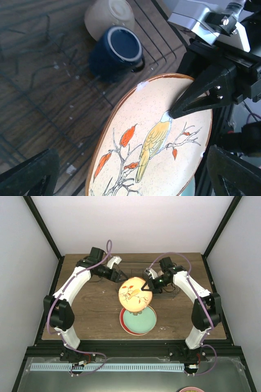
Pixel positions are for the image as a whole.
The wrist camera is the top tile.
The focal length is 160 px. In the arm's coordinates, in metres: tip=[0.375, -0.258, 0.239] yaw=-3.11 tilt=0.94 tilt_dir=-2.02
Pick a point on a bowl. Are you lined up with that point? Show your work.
Bowl: pixel (109, 14)
Where the gripper would land if lowered vertically: (97, 158)
Offset right in the image ≈ 0.033 m
Offset up in the image ≈ 0.270 m
Image right, in the arm's axes = (cos(yaw), sin(yaw)) = (cos(-3.11), sin(-3.11)) = (-1.000, -0.032)
Image up, in the arm's axes = (-sin(yaw), cos(yaw)) = (0.032, -1.000)
Move = offset right * image right + offset up * image up = 0.033 * (-1.000, -0.032) + 0.270 * (0.032, -1.000) = (-0.024, -0.271) m
Target = tip + move = (0.375, -0.258) + (-0.024, -0.271) = (0.351, -0.529) m
Distance to move = sqrt((-0.024)^2 + (-0.271)^2) = 0.272 m
Lined up (within 0.02 m)? 0.272 >= 0.02, so no
